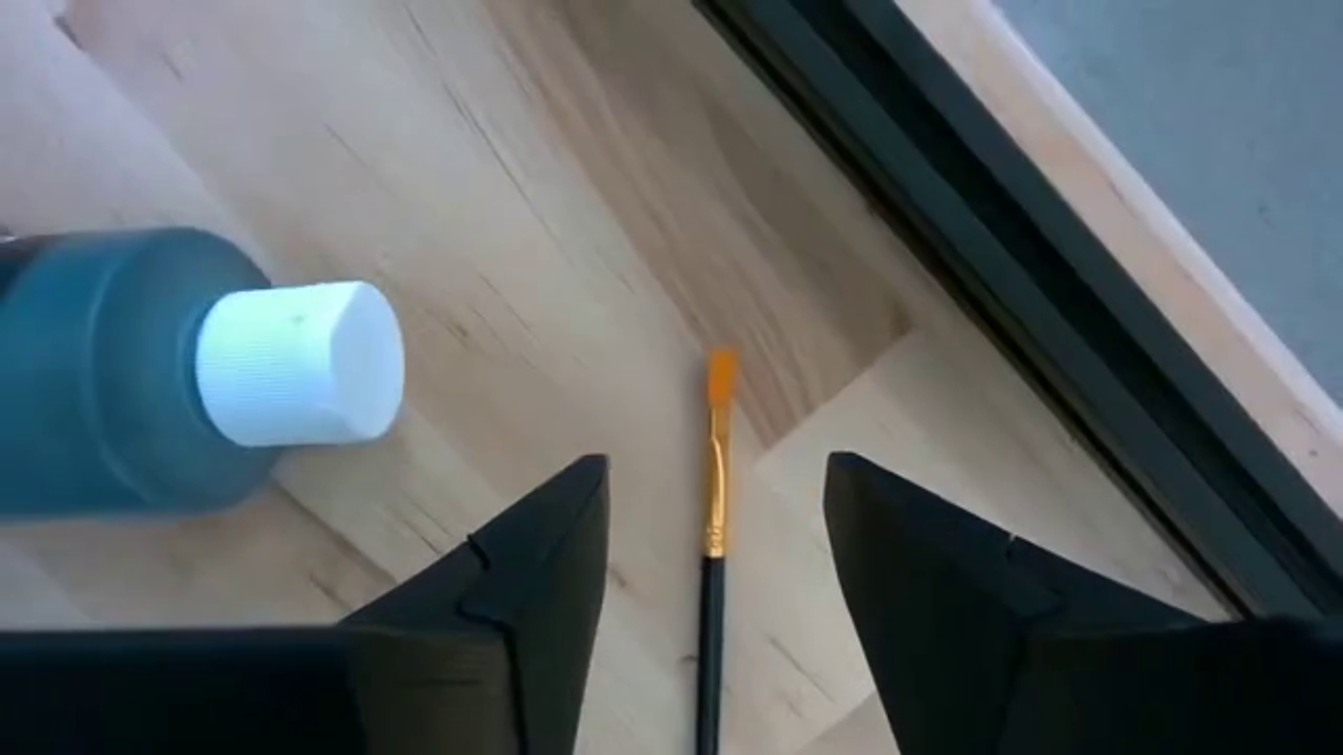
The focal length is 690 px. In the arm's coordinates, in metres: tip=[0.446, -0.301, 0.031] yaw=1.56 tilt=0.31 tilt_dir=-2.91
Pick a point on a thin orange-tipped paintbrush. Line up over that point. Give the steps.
Thin orange-tipped paintbrush: pixel (720, 357)
Spot straight below the gripper: (732, 453)
Error right in the picture: about -0.002 m
Error up in the picture: about 0.019 m
Picture right, in the arm's axes = (cos(yaw), sin(yaw)) = (cos(1.56), sin(1.56)) = (0.011, 1.000)
Picture up, in the arm's axes = (-sin(yaw), cos(yaw)) = (-1.000, 0.011)
Move = error right * picture right + error up * picture up = -0.002 * (0.011, 1.000) + 0.019 * (-1.000, 0.011) = (-0.019, -0.002) m
New position = tip + move = (0.446, -0.301) + (-0.019, -0.002) = (0.427, -0.303) m
Distance to move = sqrt((-0.019)^2 + (-0.002)^2) = 0.019 m
Lined up before moving (within 0.02 m)? 0.019 < 0.02, so yes
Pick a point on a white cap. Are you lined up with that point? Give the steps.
White cap: pixel (301, 357)
Spot straight below the gripper: (732, 453)
Error right in the picture: about -0.068 m
Error up in the picture: about 0.020 m
Picture right, in the arm's axes = (cos(yaw), sin(yaw)) = (cos(1.56), sin(1.56)) = (0.011, 1.000)
Picture up, in the arm's axes = (-sin(yaw), cos(yaw)) = (-1.000, 0.011)
Move = error right * picture right + error up * picture up = -0.068 * (0.011, 1.000) + 0.020 * (-1.000, 0.011) = (-0.021, -0.068) m
New position = tip + move = (0.446, -0.301) + (-0.021, -0.068) = (0.425, -0.369) m
Distance to move = sqrt((-0.021)^2 + (-0.068)^2) = 0.071 m
Lined up (within 0.02 m)? 0.071 >= 0.02, so no
